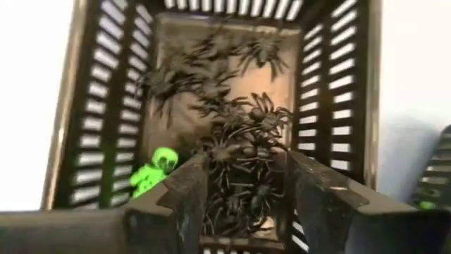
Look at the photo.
<question>If this photo were mirrored by mistake, on which side of the black spider at (262, 50) would the green skeleton at (152, 173) appear, left or right? Format: JSON</question>
<answer>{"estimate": "right"}</answer>
<question>If the green skeleton at (152, 173) were dragged vertically to the bottom of the photo, would the bottom-left quarter contain it? Format: JSON</question>
<answer>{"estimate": "yes"}</answer>
